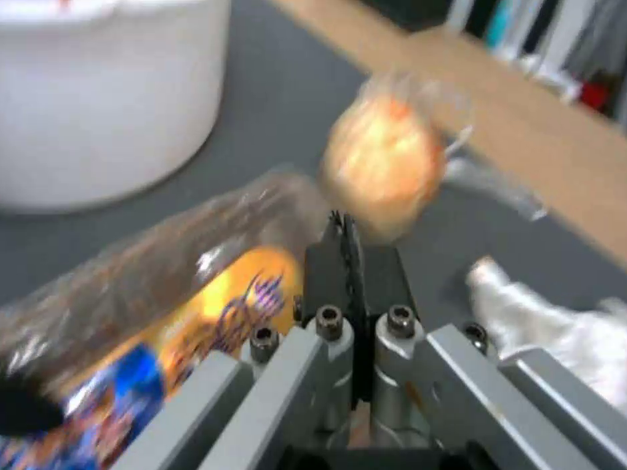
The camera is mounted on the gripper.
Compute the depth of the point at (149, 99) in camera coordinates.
About 16.9 cm
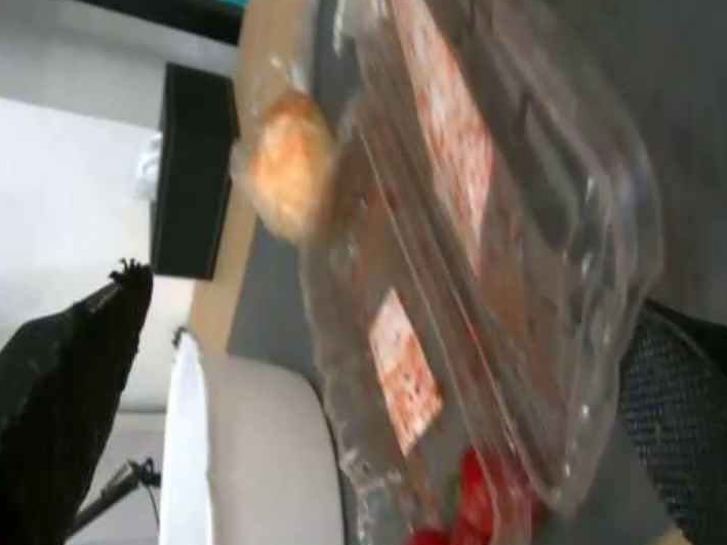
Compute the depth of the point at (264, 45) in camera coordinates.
About 56.9 cm
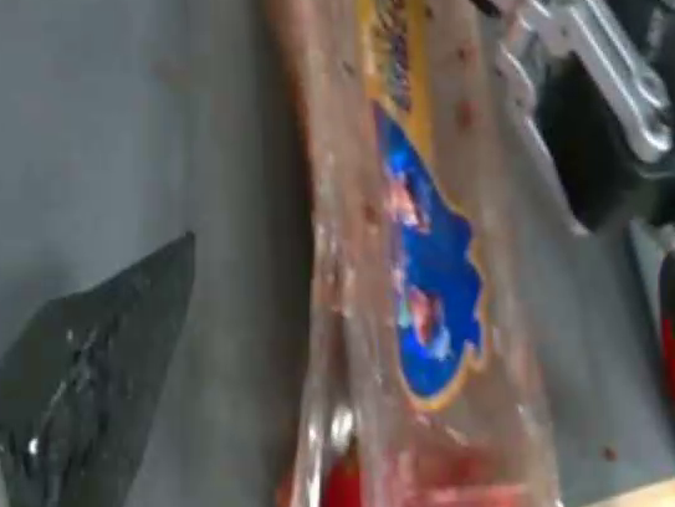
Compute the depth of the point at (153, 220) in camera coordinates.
About 15.7 cm
